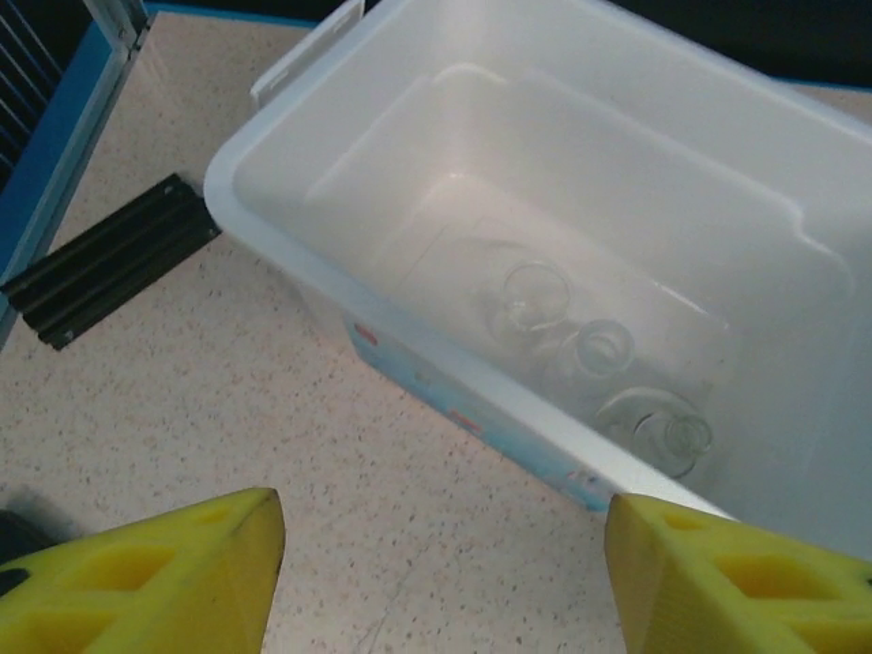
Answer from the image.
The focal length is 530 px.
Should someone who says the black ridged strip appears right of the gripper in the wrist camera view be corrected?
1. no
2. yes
2
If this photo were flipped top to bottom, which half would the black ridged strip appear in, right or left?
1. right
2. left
2
